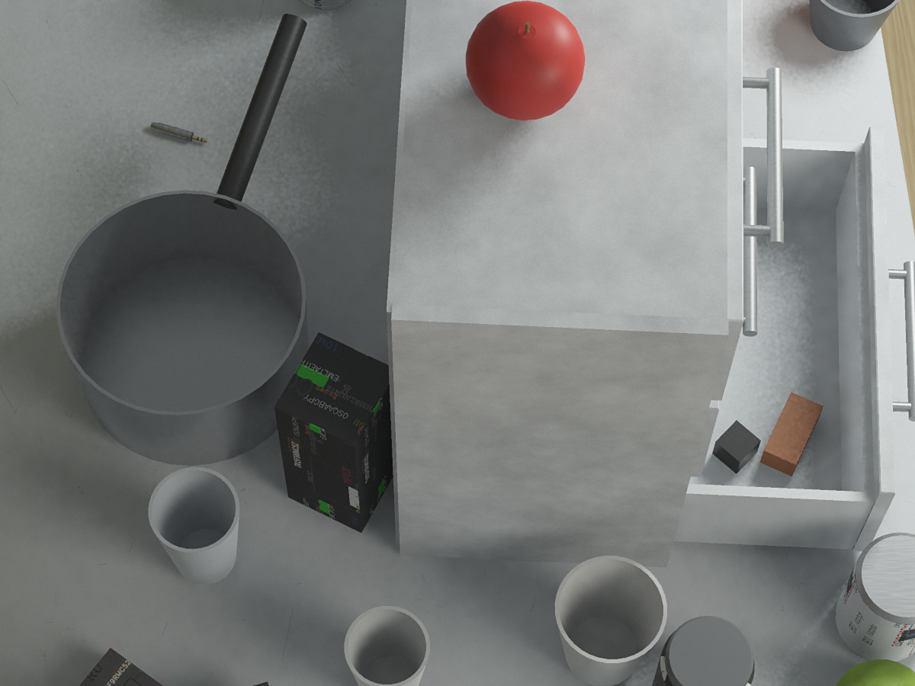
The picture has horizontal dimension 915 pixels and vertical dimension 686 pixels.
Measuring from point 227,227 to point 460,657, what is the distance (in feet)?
1.337

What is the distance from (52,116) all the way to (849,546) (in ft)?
2.586

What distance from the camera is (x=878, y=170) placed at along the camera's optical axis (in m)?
1.953

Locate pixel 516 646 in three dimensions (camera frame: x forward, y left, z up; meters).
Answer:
(1.935, -0.047, -0.244)

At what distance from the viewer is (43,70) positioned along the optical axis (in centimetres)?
215.3

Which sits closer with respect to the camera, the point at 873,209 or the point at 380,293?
the point at 873,209

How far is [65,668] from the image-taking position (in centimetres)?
192.4

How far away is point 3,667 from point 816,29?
902 mm

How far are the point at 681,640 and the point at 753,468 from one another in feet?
0.775

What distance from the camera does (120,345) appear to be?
80.22 inches

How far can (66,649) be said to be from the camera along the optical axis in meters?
1.931

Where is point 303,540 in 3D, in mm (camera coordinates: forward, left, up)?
(1971, 126, -161)

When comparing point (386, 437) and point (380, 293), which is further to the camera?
point (380, 293)

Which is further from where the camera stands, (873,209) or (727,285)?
(873,209)

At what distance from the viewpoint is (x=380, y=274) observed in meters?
2.072

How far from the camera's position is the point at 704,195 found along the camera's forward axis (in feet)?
5.230

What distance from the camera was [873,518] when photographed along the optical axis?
188.8cm

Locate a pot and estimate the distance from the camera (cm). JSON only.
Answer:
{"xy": [191, 306], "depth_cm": 205.3}
